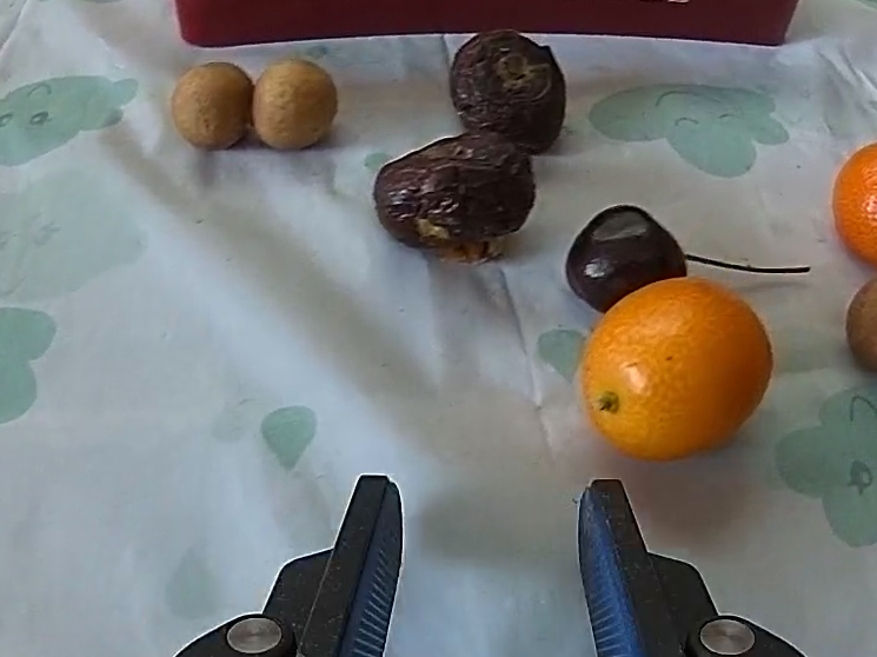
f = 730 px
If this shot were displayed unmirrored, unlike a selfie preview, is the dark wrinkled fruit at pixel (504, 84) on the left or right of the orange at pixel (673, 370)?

Left.

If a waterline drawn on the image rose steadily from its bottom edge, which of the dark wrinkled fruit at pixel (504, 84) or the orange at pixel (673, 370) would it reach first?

The orange.

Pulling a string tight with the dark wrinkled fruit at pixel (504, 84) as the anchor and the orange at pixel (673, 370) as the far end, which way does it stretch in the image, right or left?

Right.

